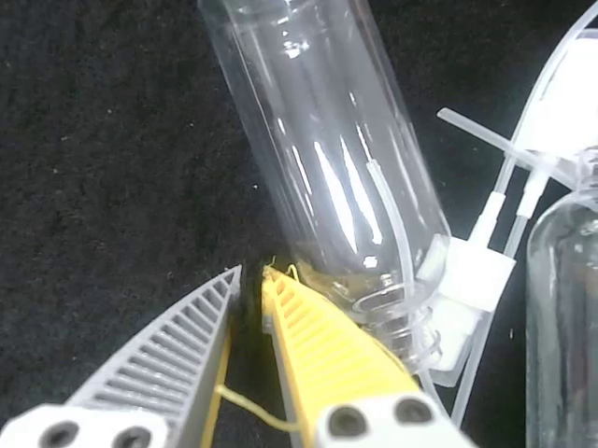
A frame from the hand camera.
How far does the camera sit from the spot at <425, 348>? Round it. 13 cm
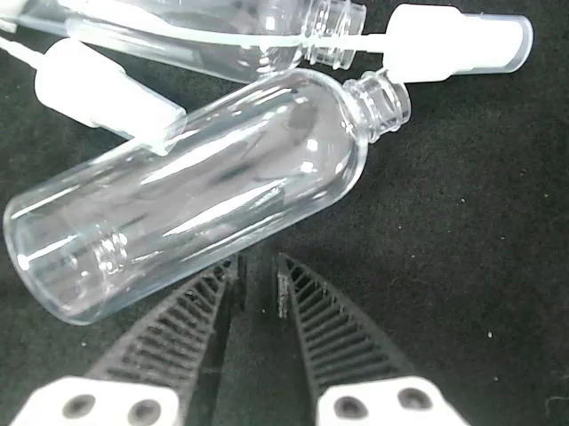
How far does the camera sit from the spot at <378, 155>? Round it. 14 cm
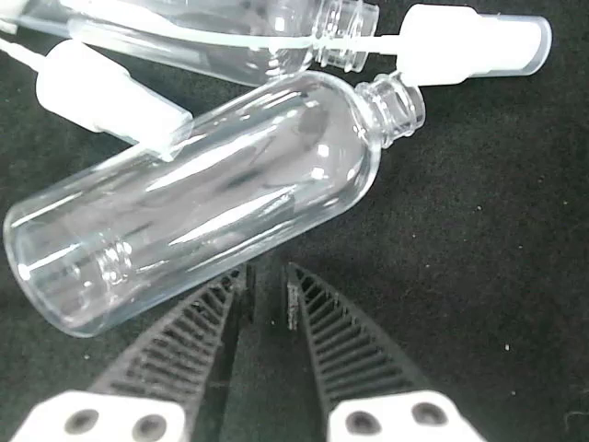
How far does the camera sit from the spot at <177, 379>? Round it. 9 cm
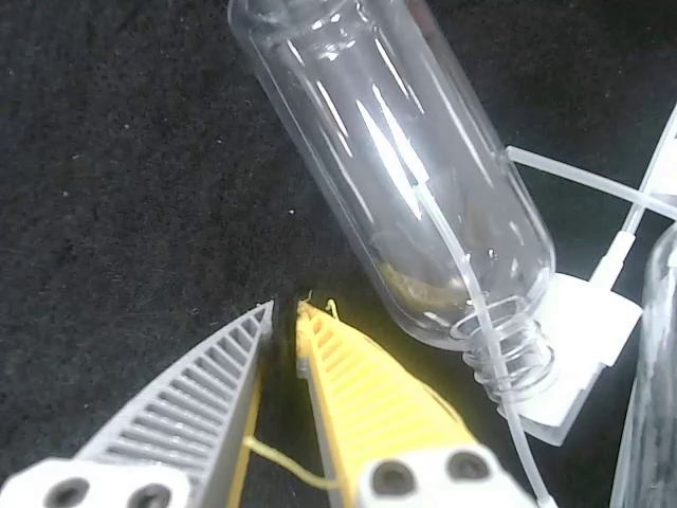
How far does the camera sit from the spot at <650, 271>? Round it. 14 cm
